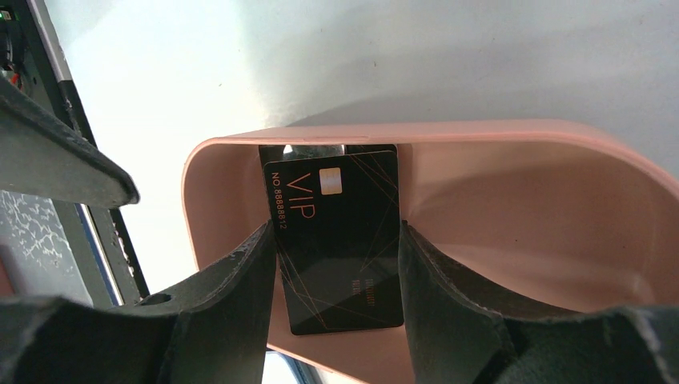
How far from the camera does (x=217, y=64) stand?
0.192m

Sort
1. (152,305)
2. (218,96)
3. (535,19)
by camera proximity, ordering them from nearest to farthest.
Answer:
(152,305) < (535,19) < (218,96)

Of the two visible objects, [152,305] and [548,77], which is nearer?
[152,305]

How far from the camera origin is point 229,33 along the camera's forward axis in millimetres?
181

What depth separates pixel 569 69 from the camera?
11.1cm

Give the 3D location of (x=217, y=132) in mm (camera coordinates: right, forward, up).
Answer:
(-75, 208, 36)

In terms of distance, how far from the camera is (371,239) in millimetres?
152

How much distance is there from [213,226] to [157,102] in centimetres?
10.8

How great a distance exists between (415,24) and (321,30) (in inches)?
1.72

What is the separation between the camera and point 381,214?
148mm

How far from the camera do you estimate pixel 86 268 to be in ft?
1.229

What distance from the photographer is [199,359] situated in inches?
2.51

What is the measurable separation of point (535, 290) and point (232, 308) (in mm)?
114

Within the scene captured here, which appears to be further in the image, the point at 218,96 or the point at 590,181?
the point at 218,96

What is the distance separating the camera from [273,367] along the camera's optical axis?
0.229 meters

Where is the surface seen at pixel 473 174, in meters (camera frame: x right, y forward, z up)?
(0.051, 0.135, 0.007)

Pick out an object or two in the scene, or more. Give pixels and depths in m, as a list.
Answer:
- pink oval tray (480,132): 0.110 m
- black VIP card (340,240): 0.151 m

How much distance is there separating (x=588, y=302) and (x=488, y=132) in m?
0.075
